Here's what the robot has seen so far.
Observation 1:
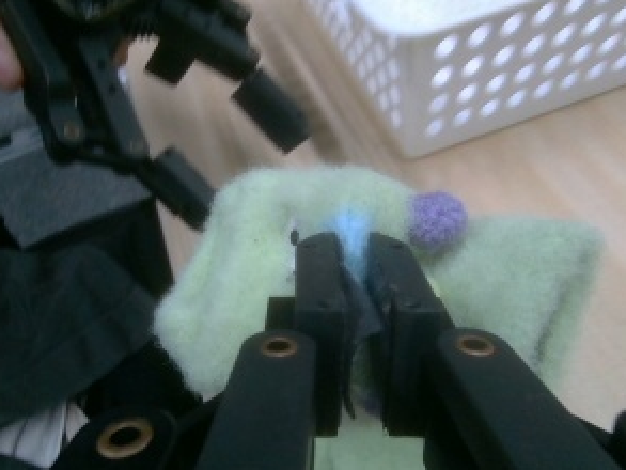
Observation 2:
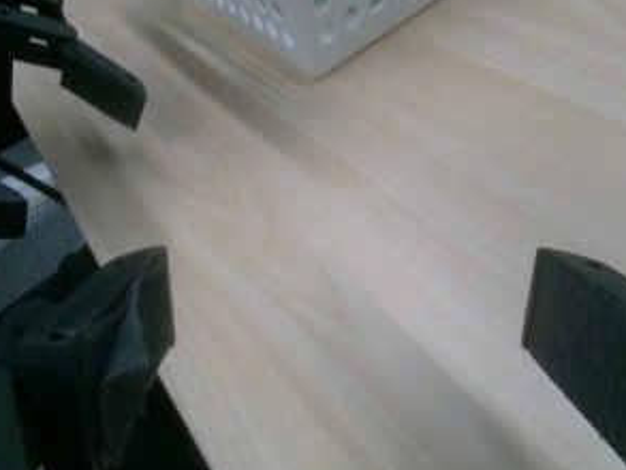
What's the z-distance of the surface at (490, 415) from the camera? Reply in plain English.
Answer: Relative to the camera, the surface at (490, 415) sits at a depth of 13.1 cm.
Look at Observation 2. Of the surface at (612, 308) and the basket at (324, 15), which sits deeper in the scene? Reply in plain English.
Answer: Of the surface at (612, 308) and the basket at (324, 15), the one sitting further away is the basket at (324, 15).
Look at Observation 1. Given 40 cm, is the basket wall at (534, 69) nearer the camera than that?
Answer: yes
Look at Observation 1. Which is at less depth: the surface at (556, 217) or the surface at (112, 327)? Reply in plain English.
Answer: Looking at the surface at (556, 217) and the surface at (112, 327), what sits nearer the lens is the surface at (556, 217).
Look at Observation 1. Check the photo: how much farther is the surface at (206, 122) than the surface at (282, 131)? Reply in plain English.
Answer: With the surface at (282, 131) set to zero depth, the surface at (206, 122) sits at 5.9 cm.
